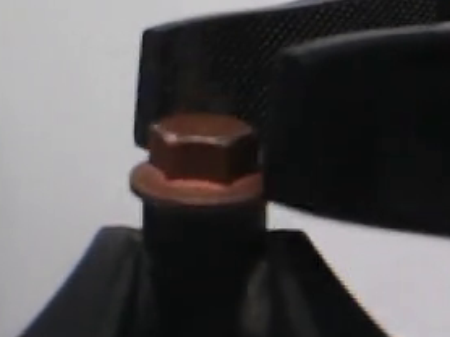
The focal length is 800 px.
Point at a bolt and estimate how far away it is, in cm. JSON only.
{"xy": [199, 153], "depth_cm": 10.4}
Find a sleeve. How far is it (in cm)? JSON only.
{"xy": [199, 332], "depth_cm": 10.2}
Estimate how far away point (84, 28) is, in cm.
76.1
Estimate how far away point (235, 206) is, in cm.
10.1
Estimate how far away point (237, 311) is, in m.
0.10
